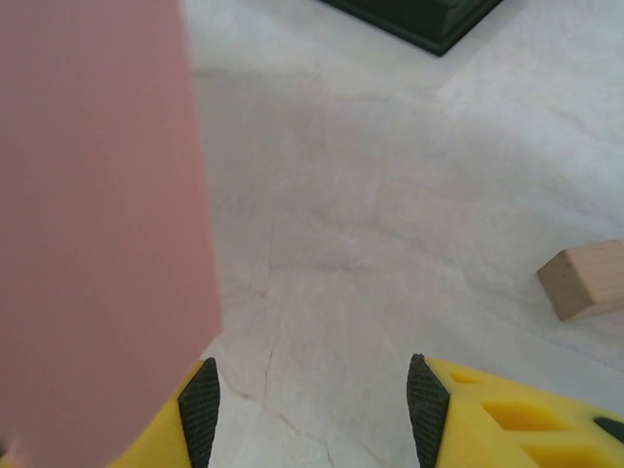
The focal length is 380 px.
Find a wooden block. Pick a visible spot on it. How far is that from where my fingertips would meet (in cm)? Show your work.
Where the fingertips would meet: at (313, 379), depth ≈ 9.3 cm
Wooden block: at (585, 281), depth ≈ 18.2 cm
Forward = object depth − fingertip depth = 18.2 − 9.3 = 8.9 cm
Right of the fingertips ≈ 13.2 cm
Down from the fingertips ≈ -1.3 cm
Distance = √(forward² + right² + down²) = √(8.9² + 13.2² + (-1.3)²) = 16.0 cm
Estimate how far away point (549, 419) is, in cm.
6.3
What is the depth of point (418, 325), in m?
0.207
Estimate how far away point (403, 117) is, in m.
0.280
